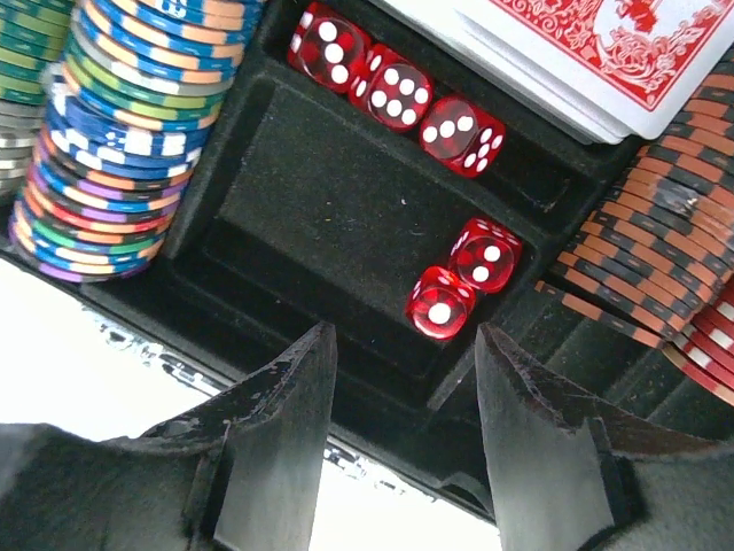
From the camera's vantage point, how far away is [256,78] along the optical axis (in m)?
0.14

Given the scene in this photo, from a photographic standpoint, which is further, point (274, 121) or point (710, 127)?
point (274, 121)

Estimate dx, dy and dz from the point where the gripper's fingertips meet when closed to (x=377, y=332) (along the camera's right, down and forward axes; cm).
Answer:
(-0.8, 0.4, 3.0)

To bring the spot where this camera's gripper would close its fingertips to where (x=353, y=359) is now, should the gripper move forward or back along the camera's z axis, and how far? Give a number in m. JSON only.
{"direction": "forward", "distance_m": 0.025}

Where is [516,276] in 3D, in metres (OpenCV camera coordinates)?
(0.046, 0.000, 0.148)

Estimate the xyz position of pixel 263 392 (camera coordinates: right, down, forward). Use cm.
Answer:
(-1.9, 2.1, 9.3)

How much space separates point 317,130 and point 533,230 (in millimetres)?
74

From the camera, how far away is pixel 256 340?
0.16 metres

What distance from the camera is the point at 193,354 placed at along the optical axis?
6.03 inches

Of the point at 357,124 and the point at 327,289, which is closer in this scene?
the point at 357,124

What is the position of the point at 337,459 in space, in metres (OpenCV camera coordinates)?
(-0.012, 0.075, 0.204)

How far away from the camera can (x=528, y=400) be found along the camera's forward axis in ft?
0.28

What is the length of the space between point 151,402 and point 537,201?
175 millimetres

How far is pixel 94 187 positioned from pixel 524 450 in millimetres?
124

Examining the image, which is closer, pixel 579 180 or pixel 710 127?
pixel 710 127

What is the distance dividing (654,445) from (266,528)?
5.6cm

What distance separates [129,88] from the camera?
12.6 centimetres

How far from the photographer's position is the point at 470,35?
0.406 feet

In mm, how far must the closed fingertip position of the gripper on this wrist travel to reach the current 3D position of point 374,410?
32

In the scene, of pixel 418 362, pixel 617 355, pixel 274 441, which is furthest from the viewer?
pixel 418 362

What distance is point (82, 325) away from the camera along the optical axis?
0.21 m

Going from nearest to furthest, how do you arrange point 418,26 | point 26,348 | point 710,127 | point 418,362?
1. point 710,127
2. point 418,26
3. point 418,362
4. point 26,348

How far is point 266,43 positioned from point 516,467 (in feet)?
0.40

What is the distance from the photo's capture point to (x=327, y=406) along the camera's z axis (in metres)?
0.13

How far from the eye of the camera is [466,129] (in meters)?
0.13

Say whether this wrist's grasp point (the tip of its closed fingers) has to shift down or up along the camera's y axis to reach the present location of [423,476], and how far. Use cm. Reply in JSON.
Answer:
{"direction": "down", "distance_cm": 4.7}
